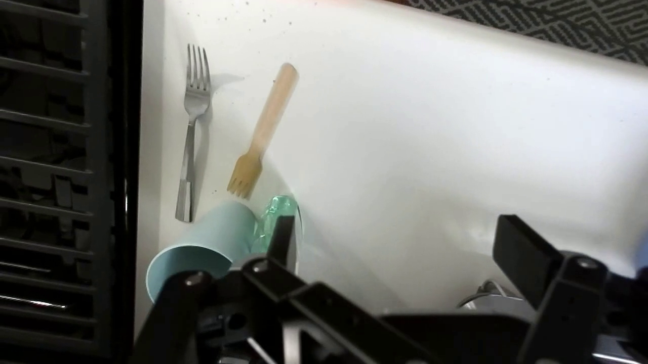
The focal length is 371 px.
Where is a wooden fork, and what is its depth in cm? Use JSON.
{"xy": [265, 126], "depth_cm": 40.5}
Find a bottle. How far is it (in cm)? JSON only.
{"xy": [279, 206], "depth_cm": 41.3}
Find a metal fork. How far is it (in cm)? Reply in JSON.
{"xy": [194, 108], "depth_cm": 39.3}
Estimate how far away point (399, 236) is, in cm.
45.4
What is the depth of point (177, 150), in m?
0.418
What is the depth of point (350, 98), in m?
0.392
